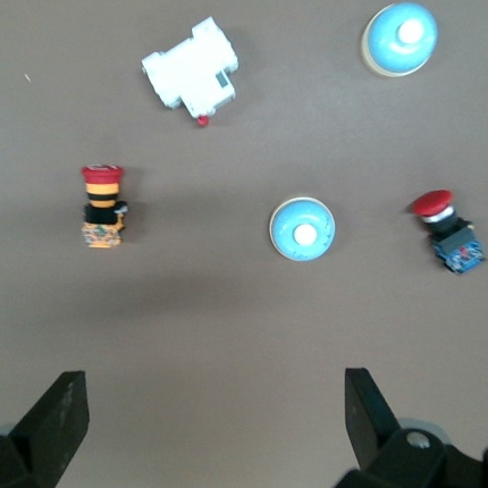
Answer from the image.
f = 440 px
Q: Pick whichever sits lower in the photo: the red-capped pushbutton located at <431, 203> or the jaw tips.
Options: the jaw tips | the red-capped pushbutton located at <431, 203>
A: the jaw tips
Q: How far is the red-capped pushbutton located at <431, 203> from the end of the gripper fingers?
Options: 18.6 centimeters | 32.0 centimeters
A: 32.0 centimeters
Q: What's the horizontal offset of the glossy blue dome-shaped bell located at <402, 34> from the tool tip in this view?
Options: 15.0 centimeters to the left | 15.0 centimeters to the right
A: 15.0 centimeters to the right
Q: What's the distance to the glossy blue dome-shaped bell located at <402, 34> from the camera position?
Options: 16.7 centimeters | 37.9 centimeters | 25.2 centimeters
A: 37.9 centimeters
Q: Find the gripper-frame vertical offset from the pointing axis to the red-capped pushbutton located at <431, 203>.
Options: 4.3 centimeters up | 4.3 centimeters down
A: 4.3 centimeters up
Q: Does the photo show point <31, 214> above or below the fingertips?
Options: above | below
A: above
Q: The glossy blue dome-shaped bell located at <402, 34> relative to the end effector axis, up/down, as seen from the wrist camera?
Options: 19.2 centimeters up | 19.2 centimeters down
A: 19.2 centimeters up
